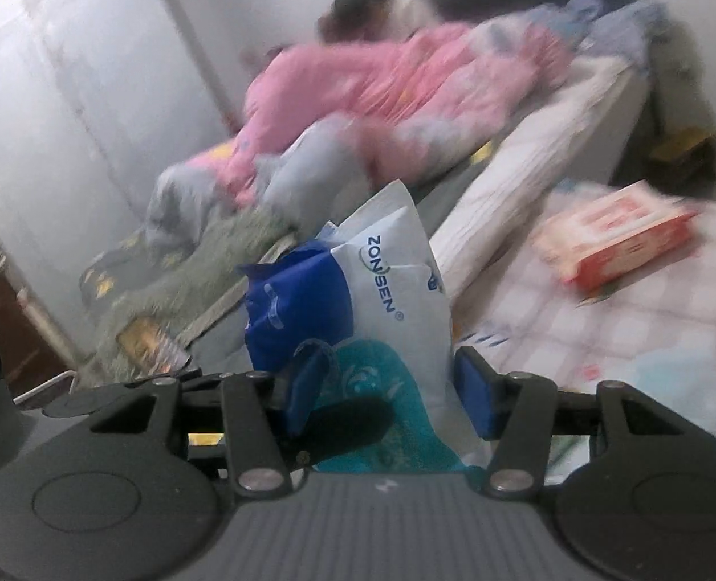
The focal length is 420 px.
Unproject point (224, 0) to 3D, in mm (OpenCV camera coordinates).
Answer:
(-1277, -2611, 3122)

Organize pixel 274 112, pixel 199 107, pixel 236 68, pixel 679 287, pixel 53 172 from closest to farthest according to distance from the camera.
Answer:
1. pixel 679 287
2. pixel 274 112
3. pixel 53 172
4. pixel 199 107
5. pixel 236 68

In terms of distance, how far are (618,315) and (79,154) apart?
10.063 feet

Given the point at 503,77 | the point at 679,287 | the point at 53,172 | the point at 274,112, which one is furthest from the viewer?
the point at 53,172

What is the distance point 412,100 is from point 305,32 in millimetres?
2270

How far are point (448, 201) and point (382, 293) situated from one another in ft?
1.98

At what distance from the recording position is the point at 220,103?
295.8 cm

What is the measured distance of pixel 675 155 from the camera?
3.625 ft

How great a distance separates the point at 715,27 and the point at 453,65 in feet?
3.71

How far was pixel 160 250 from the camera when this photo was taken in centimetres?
132.5

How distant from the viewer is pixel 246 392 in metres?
0.09

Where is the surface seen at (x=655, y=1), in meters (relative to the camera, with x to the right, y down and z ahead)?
(1.135, -1.101, 1.054)

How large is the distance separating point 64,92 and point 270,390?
10.362 ft

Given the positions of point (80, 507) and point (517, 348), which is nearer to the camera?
point (80, 507)

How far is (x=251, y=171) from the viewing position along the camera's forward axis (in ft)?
3.80

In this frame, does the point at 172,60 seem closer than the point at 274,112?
No

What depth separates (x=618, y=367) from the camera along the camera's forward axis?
0.37 metres

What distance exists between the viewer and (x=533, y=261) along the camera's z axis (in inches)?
21.39

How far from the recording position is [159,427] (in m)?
0.07

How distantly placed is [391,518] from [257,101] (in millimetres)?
1274

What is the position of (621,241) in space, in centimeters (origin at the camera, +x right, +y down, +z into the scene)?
(30.3, -5.3, 42.6)

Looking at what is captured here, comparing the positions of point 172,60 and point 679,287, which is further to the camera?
point 172,60

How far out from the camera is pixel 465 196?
700 millimetres
